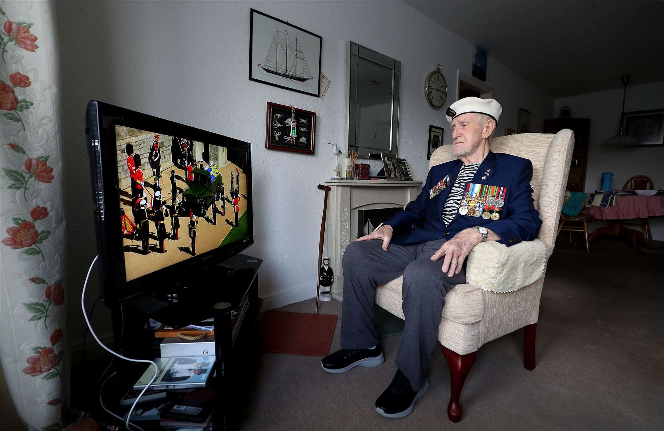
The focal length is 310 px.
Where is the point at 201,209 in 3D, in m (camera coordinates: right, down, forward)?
(-0.45, -0.02, 1.05)

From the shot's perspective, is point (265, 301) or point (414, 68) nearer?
point (265, 301)

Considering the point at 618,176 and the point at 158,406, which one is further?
the point at 618,176

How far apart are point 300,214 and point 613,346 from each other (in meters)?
1.87

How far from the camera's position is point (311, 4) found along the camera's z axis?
198 centimetres

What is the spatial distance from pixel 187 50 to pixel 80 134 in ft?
2.12

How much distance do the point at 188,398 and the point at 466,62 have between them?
372cm

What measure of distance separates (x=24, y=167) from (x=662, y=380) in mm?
2389

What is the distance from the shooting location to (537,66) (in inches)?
155

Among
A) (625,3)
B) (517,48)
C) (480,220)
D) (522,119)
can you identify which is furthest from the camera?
(522,119)

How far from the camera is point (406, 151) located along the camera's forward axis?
109 inches

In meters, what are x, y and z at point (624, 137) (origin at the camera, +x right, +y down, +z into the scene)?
(4.36, -1.17, 4.55)

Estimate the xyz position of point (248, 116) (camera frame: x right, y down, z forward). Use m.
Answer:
(-0.49, -0.57, 1.77)

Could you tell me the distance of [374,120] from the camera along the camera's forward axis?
2.41m

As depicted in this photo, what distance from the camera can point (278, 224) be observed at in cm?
197

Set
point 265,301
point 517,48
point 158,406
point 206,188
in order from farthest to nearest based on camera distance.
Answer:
point 517,48 > point 265,301 > point 206,188 > point 158,406

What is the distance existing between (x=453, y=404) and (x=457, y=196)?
0.85 m

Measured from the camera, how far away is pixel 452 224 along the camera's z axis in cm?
139

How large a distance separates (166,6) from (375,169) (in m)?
1.69

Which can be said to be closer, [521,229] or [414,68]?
[521,229]

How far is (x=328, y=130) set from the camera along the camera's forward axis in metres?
2.15

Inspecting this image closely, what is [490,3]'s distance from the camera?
2590mm

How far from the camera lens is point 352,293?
1297mm
